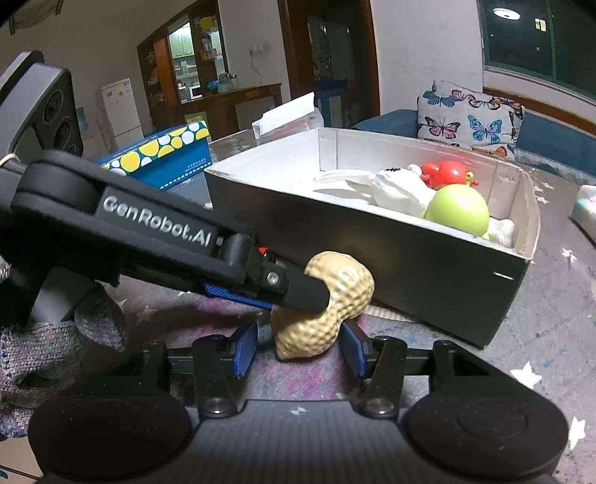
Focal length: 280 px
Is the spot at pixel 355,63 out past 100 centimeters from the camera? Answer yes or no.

Yes

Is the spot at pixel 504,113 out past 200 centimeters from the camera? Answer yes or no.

No

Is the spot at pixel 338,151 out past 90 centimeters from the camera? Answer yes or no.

No

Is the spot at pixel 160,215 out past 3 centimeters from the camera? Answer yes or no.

Yes

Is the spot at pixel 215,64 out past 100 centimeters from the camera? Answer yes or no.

Yes

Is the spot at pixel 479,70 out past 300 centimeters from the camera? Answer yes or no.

No

